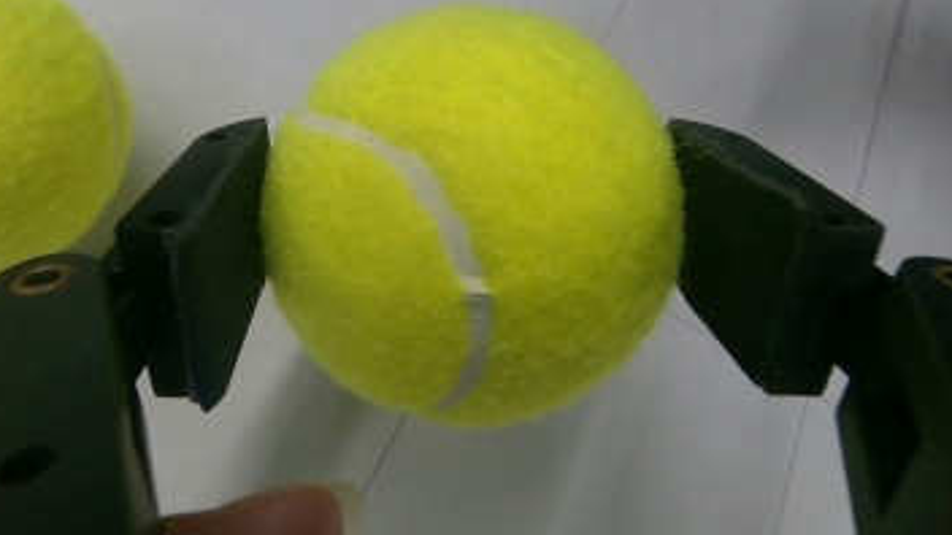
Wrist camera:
- open gripper how much for the tennis ball near (471, 190)? Reply in plain English.
- Best guess: 2.1 inches.
